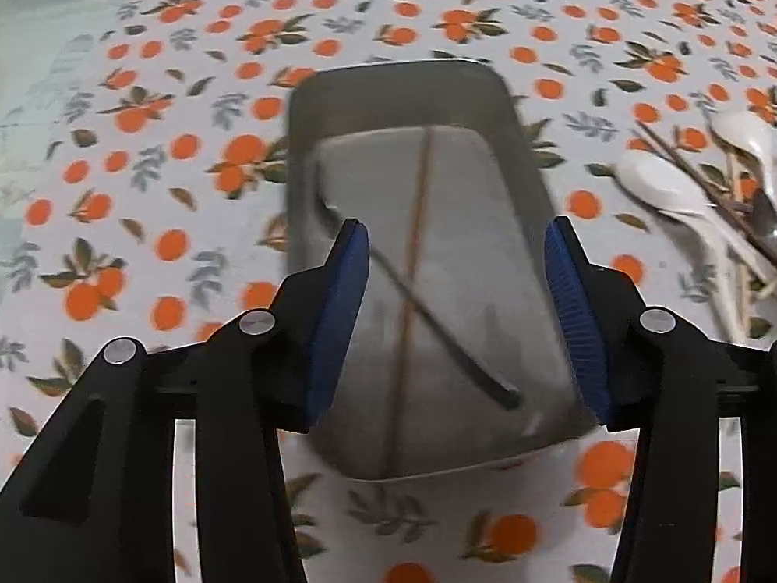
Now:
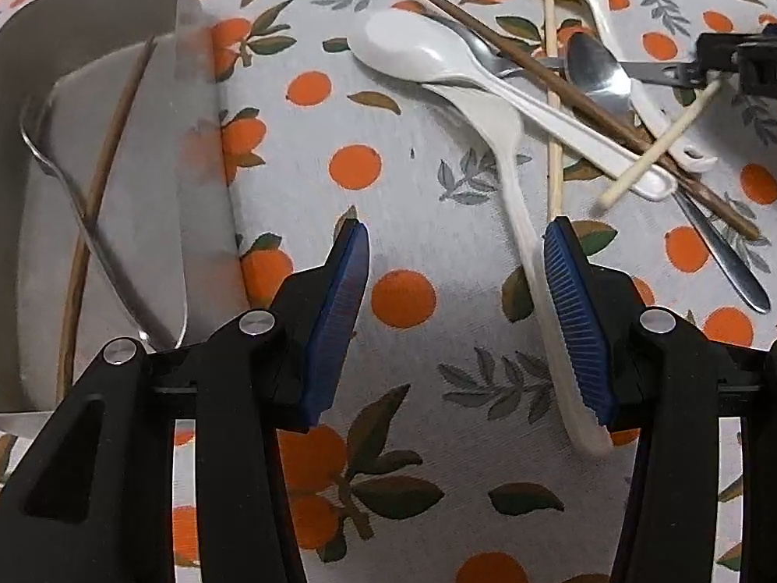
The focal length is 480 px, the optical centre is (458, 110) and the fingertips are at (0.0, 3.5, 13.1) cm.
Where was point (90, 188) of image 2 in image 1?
[401, 259]
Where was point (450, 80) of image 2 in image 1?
[691, 215]
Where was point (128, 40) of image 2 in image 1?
[406, 123]
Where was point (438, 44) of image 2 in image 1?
[683, 187]
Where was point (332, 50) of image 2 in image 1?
[595, 174]
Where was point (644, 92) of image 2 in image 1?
out of view
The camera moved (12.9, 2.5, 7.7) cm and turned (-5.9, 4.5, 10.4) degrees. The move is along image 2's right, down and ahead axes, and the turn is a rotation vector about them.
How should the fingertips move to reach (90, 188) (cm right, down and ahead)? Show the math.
Same point in image 1: (401, 259)
Lens distortion: too large to triangulate
Depth by eye ≈ 16.7 cm
Right of the camera ≈ -16.6 cm
Down from the camera ≈ 3.5 cm
From the fingertips = (right, down, depth) − fingertips = (-16.6, 3.5, 16.7) − (0.0, 3.5, 13.1) = (-16.6, 0.0, 3.6) cm
If I closed now, would that point be between the fingertips? no
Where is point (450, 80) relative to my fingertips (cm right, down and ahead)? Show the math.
Same point in image 1: (691, 215)
Lens distortion: too large to triangulate
Depth by eye ≈ 19.6 cm
Right of the camera = (x − centre x) × depth ÷ focal length = (450 − 458) × 19.6 ÷ 480 = -0.3 cm
Down from the camera = (y − centre y) × depth ÷ focal length = (80 − 110) × 19.6 ÷ 480 = -1.2 cm
From the fingertips = (right, down, depth) − fingertips = (-0.3, -1.2, 19.6) − (0.0, 3.5, 13.1) = (-0.3, -4.7, 6.5) cm
If I closed now, would that point be between the fingertips? no
